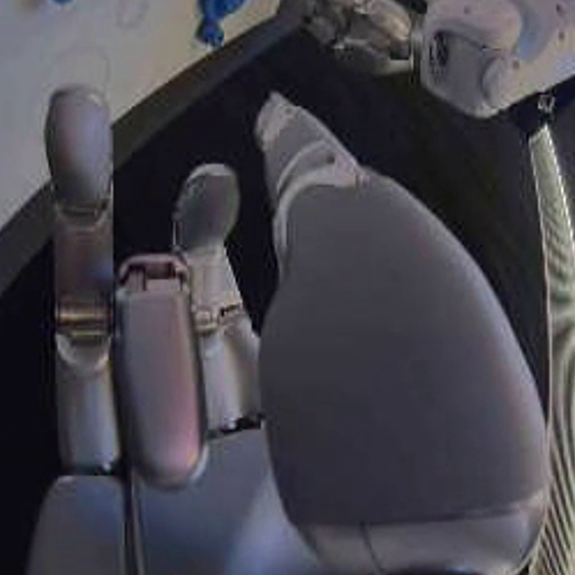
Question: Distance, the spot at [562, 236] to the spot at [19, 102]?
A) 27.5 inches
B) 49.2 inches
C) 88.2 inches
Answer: C

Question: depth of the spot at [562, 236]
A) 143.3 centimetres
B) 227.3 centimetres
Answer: A

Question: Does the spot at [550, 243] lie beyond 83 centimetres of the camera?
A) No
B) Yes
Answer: B

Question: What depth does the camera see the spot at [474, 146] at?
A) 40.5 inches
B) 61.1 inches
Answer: B

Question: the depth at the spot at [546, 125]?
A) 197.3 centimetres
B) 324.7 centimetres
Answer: A

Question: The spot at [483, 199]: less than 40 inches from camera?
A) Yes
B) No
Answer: B

